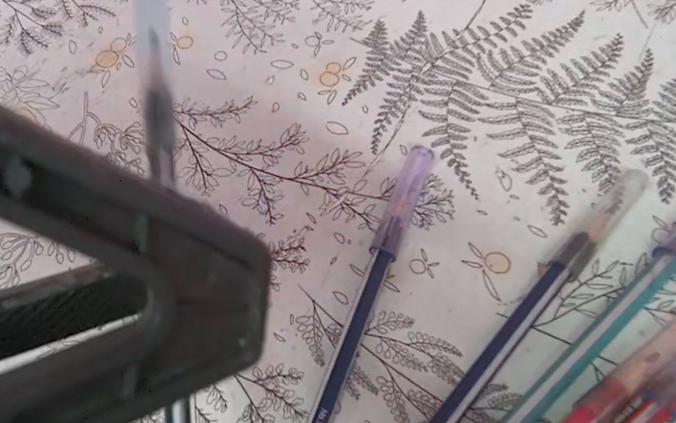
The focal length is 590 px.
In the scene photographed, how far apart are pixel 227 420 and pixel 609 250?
147 millimetres

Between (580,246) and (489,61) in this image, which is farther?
(489,61)

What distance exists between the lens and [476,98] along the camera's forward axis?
27.2cm

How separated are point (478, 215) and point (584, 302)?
0.045 m

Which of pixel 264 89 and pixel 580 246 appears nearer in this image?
pixel 580 246

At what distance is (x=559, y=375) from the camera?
214 mm

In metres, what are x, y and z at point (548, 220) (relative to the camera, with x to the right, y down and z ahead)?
(0.074, 0.003, 0.244)

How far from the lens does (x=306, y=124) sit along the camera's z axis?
0.268 m

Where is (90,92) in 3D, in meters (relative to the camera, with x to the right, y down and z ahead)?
(-0.126, -0.056, 0.281)

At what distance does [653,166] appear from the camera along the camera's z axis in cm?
25.5

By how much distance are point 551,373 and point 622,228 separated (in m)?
0.060

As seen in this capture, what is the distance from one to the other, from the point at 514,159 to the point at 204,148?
0.420 feet

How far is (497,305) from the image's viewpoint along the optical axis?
228 millimetres

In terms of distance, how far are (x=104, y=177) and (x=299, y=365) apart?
16.3cm

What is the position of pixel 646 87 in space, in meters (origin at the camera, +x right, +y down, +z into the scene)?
(0.118, -0.046, 0.272)

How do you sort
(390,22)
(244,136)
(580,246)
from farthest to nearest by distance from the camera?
(390,22), (244,136), (580,246)

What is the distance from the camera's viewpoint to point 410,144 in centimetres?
26.1

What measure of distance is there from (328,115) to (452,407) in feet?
0.414

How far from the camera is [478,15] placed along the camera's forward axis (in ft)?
0.969

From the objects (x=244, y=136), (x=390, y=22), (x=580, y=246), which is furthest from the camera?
(x=390, y=22)

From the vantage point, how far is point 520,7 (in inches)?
11.68

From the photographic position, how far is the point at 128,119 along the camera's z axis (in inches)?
10.72
